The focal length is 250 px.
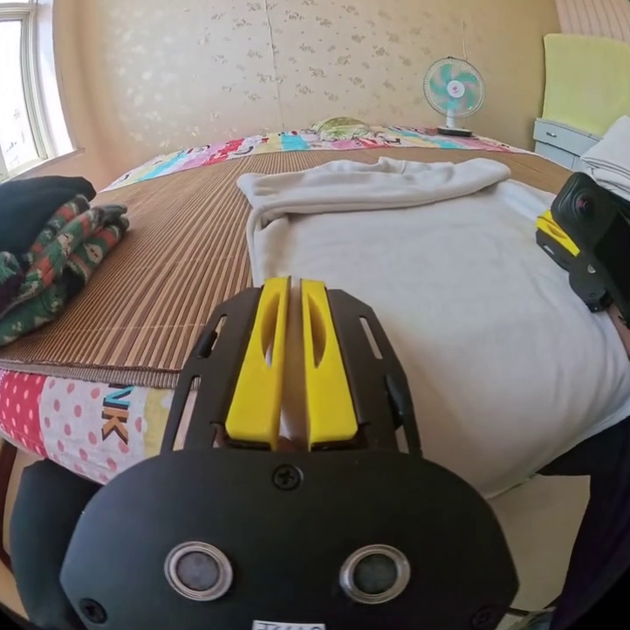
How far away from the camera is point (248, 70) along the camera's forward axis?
0.962 metres

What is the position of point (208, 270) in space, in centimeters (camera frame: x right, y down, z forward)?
(-10.7, -4.4, 22.9)

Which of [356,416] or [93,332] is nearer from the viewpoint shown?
[356,416]

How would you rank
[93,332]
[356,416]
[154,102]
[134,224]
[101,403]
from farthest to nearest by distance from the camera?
[154,102]
[134,224]
[93,332]
[101,403]
[356,416]

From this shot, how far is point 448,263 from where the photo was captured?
0.210 meters

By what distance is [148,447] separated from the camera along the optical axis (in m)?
0.122

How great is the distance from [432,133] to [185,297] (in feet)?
5.121

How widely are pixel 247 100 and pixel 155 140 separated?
2.316 feet

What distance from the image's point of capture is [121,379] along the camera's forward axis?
13.9 cm

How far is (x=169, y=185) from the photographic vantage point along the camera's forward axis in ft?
1.908

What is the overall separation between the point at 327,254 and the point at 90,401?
0.778 feet

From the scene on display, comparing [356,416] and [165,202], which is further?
[165,202]

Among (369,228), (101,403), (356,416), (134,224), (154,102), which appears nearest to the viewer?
(356,416)

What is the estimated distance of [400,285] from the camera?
193 mm

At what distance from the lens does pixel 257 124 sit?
1218 millimetres

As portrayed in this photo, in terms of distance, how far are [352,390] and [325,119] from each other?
169.1 centimetres

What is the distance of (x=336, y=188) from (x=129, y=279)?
0.306m

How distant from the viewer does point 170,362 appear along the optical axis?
0.496 feet

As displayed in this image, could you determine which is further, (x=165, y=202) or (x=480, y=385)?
(x=165, y=202)

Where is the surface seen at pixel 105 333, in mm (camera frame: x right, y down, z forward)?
(-183, 22, 168)

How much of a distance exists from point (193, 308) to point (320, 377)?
0.504 feet

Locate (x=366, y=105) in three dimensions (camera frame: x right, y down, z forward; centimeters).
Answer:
(35.3, -129.8, 117.2)

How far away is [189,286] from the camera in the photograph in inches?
8.34
